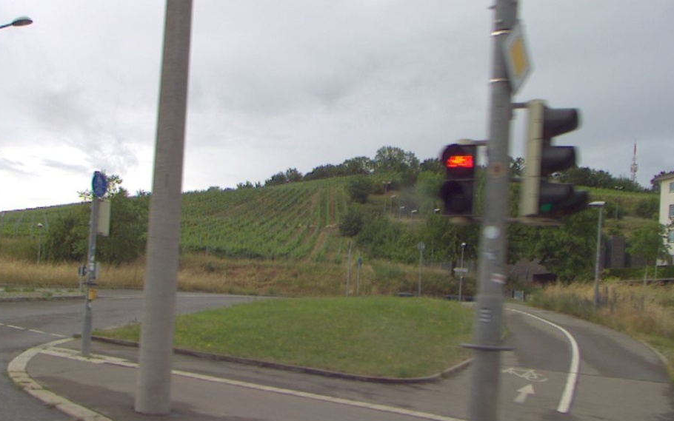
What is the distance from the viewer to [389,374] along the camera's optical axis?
12.2 metres

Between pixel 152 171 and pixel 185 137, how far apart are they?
0.54 meters

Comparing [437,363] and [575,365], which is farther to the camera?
[575,365]

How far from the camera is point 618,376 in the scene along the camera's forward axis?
13922 millimetres

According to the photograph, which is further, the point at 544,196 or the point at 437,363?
the point at 437,363

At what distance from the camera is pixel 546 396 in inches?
457

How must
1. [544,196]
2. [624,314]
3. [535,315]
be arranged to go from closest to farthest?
[544,196] < [624,314] < [535,315]

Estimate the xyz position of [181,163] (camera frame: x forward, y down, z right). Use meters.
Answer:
(8.61, -0.53, -1.83)

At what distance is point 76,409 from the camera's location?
793 centimetres

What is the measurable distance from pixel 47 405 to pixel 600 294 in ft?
73.2

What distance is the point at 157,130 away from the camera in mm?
8579

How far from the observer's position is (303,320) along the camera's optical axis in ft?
68.6

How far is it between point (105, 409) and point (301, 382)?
413 cm

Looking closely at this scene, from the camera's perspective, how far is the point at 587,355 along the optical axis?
55.0 ft

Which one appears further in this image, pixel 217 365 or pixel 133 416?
pixel 217 365

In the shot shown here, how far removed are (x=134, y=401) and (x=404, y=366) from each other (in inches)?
199

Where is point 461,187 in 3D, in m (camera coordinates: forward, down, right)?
(5.72, -0.16, 0.94)

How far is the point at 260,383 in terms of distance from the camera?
36.5 ft

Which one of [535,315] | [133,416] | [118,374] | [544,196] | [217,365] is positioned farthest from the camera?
[535,315]

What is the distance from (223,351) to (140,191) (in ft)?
98.7

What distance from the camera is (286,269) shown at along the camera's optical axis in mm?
55454

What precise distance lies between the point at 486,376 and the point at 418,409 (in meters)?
4.76

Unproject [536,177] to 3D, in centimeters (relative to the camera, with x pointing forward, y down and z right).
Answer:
(552, -21, 144)
